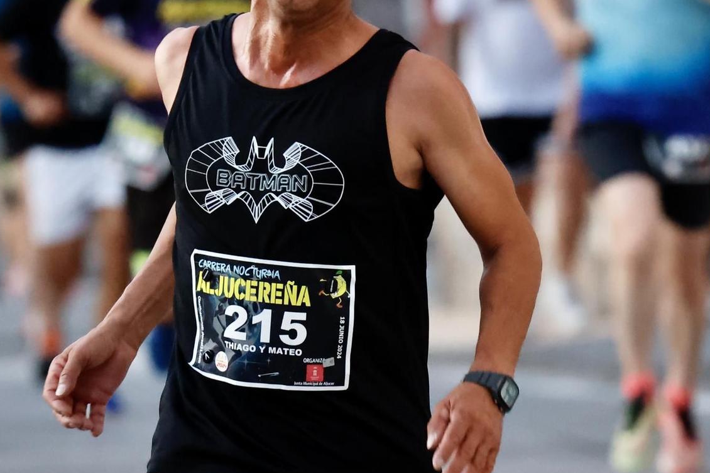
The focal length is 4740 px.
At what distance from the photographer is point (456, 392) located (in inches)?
279

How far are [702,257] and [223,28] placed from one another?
24.9 ft

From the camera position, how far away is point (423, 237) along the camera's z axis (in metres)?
7.56

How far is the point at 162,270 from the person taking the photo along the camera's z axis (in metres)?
7.97

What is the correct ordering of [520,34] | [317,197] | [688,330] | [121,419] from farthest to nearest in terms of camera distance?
1. [520,34]
2. [121,419]
3. [688,330]
4. [317,197]

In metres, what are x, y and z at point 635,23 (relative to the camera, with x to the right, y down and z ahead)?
(0.90, -0.68, 15.15)

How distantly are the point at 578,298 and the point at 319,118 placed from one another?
16.6 meters

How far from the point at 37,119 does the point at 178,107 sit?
12486 millimetres

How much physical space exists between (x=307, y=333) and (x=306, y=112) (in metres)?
0.34

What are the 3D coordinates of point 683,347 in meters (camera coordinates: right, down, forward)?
(1.04, 0.35, 15.05)

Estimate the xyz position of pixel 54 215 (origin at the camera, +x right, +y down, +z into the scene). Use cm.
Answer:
(-125, -9, 1973)

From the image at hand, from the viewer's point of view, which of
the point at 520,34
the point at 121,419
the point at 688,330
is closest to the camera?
the point at 688,330

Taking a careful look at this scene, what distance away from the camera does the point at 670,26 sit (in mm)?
15111

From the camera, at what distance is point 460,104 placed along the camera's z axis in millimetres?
7345

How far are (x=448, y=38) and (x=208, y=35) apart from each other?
15.2 meters

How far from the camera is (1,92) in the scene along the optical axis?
24284 mm

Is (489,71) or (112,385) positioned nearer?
(112,385)

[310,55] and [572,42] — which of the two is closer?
[310,55]

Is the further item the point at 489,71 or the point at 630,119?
the point at 489,71

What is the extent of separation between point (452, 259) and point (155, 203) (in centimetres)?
923

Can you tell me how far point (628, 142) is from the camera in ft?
49.3

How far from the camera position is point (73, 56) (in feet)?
66.7

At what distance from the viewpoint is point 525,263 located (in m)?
7.41
